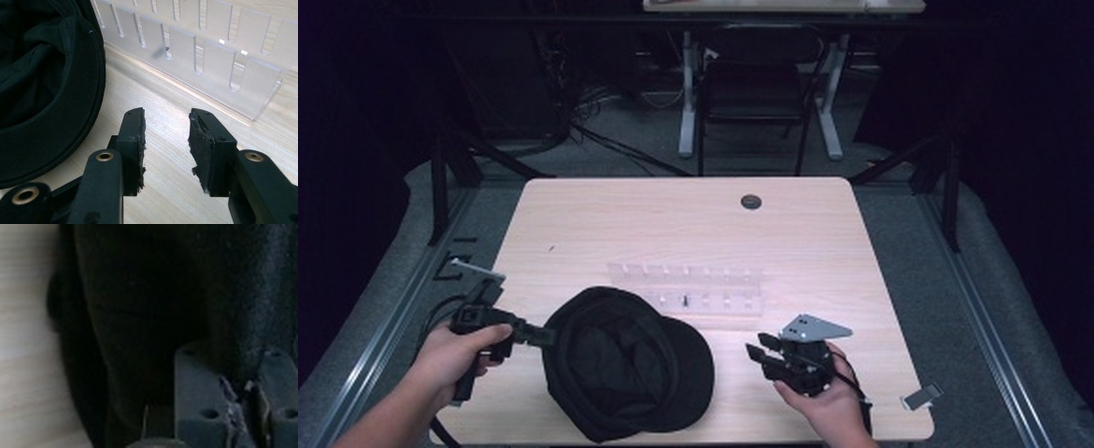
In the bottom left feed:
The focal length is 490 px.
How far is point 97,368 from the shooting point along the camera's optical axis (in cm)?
21.2

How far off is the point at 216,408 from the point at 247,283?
2.7 centimetres

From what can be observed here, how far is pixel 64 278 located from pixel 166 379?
81 millimetres

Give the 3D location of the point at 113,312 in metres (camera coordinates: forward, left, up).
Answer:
(0.146, 0.010, 0.007)

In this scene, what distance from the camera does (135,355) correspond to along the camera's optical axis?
146 mm

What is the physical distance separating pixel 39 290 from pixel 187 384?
0.435 ft

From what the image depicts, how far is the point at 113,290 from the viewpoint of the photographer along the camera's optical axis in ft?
0.468

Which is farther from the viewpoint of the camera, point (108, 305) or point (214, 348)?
point (108, 305)

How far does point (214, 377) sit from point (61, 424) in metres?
0.140

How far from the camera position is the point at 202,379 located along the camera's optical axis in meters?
0.094

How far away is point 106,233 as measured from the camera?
0.454ft

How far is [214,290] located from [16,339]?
4.89 inches

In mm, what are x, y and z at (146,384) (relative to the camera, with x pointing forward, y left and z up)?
(147, 0, -15)

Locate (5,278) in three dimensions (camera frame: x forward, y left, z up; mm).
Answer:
(200, 57, 23)

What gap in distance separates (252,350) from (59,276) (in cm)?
13.1

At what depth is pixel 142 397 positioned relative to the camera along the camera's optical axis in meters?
0.150

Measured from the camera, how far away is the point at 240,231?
3.76 inches

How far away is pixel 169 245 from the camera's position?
4.75 inches

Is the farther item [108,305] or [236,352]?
[108,305]

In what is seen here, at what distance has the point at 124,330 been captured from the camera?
14.5 centimetres
